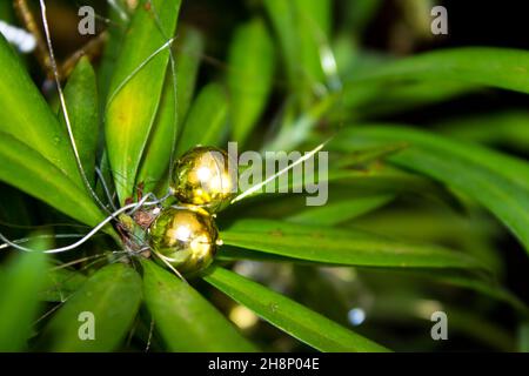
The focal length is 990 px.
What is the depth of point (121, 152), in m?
0.30
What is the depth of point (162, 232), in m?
0.28
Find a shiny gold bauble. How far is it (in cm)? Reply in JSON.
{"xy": [185, 237], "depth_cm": 28.4}
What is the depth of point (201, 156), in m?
0.29
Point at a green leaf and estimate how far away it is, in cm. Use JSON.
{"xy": [339, 246], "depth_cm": 30.8}
